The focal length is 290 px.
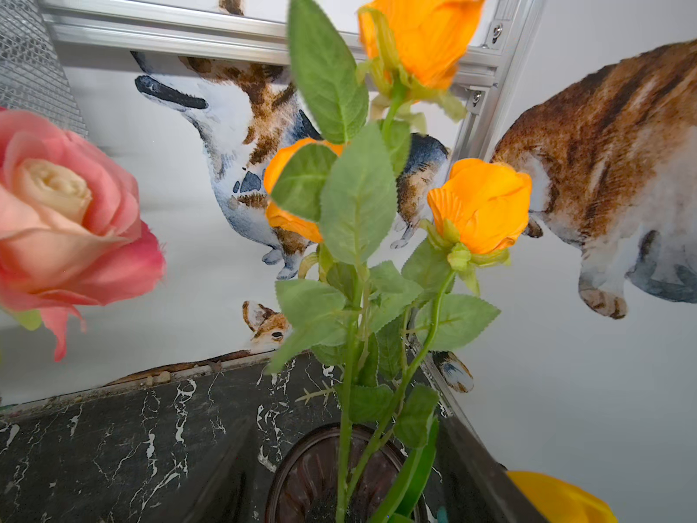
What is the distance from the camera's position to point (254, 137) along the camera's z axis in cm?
33.7

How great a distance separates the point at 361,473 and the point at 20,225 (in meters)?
0.22

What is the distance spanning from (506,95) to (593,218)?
0.17 m

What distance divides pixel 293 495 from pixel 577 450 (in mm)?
338

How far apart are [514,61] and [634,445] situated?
39.3cm

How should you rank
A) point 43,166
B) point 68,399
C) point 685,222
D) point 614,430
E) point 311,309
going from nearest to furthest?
1. point 43,166
2. point 311,309
3. point 685,222
4. point 614,430
5. point 68,399

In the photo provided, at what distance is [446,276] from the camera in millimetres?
197

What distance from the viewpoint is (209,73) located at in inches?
11.35

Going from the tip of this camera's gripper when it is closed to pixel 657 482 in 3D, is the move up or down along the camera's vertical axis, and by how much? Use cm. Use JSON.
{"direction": "down", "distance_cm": 13.8}

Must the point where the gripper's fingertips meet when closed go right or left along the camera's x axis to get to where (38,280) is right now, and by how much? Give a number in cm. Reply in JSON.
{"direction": "left", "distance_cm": 10.5}

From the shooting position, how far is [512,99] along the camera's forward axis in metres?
0.35

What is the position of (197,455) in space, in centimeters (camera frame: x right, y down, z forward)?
(-19.4, 23.3, 37.4)

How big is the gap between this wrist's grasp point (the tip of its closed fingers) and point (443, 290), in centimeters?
11.5

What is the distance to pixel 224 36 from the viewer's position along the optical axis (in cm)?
25.5

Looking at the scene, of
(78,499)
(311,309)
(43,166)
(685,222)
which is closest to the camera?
(43,166)

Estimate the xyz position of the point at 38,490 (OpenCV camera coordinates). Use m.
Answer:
(-0.354, 0.244, 0.330)

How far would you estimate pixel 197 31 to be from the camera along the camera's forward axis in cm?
24.5

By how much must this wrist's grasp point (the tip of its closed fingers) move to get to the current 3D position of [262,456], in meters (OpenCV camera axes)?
(-0.117, 0.186, 0.285)

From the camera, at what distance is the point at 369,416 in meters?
0.19

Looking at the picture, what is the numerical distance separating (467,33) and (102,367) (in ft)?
1.86

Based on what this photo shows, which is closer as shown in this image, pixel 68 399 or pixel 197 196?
pixel 197 196

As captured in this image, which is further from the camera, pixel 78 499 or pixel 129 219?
pixel 78 499

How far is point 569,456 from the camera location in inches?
13.51

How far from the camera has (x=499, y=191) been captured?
18.0 centimetres

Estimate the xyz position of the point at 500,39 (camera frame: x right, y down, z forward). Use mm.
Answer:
(171, -231, 329)

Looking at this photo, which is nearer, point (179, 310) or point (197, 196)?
point (197, 196)

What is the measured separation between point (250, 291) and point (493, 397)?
40.2 centimetres
